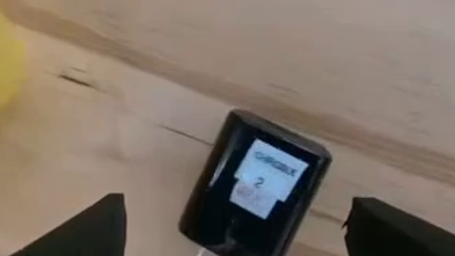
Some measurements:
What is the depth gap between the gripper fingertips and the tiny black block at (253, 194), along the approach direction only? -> About 1.5 cm.
